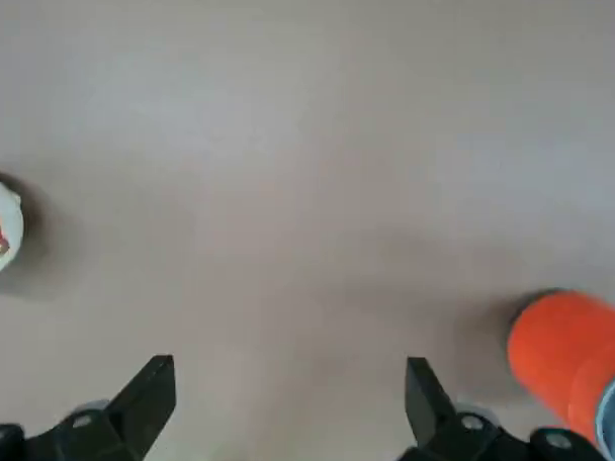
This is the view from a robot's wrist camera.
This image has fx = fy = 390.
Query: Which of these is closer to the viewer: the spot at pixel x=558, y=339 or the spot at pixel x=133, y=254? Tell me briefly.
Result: The spot at pixel x=558, y=339 is nearer the lens.
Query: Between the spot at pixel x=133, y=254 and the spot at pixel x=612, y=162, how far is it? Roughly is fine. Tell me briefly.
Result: The distance is about 77 centimeters.
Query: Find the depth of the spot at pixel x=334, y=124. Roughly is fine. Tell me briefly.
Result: The spot at pixel x=334, y=124 sits about 60 centimeters away.
